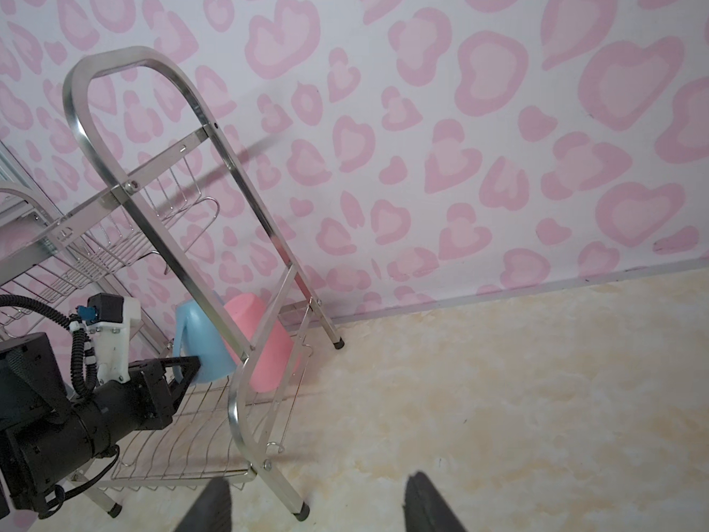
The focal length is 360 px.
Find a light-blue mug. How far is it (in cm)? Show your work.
Position in the image: (196, 336)
Opposite edges: (175, 313), (218, 379)
Apparent size = sqrt((218 - 175)^2 + (379 - 313)^2) = 79 px
Actual size ≈ 10.3 cm
Distance = focal length * actual size / apparent size = 360 * 10.3 / 79 = 46.9 cm
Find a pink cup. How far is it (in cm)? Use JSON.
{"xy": [247, 307], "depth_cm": 44.0}
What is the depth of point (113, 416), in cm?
35.9
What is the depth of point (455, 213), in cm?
45.9
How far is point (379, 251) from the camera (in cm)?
53.2
